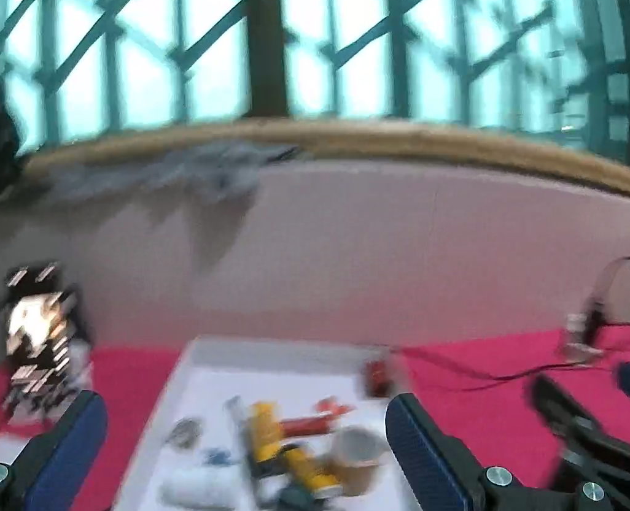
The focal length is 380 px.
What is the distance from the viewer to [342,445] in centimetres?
29.7

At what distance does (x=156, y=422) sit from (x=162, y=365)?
0.489 feet

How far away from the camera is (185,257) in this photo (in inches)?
17.75

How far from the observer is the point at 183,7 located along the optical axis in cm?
54.4

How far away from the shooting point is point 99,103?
567 millimetres

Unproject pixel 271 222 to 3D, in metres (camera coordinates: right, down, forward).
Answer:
(-0.052, -0.040, 0.456)

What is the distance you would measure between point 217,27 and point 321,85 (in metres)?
0.212

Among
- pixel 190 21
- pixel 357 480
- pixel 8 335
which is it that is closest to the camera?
pixel 357 480

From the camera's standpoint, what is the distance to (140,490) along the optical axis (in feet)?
0.833

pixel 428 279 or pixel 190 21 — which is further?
pixel 190 21

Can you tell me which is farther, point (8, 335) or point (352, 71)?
point (352, 71)

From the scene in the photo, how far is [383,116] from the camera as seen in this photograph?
656 millimetres

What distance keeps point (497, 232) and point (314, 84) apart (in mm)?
394

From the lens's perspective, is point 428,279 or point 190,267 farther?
point 428,279

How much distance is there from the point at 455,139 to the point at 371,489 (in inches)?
17.46

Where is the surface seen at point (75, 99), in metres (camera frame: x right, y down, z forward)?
(-0.420, -0.306, 0.555)

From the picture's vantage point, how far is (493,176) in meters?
0.490

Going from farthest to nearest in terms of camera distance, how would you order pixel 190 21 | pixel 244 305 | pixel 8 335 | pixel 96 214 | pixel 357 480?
1. pixel 190 21
2. pixel 244 305
3. pixel 96 214
4. pixel 8 335
5. pixel 357 480

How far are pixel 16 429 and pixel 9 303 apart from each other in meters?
0.153

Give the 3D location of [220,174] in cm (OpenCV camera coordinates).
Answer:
(-10.5, -9.4, 41.8)

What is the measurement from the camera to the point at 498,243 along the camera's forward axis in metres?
0.515

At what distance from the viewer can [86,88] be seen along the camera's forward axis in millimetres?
554

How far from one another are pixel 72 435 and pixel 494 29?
2.992ft
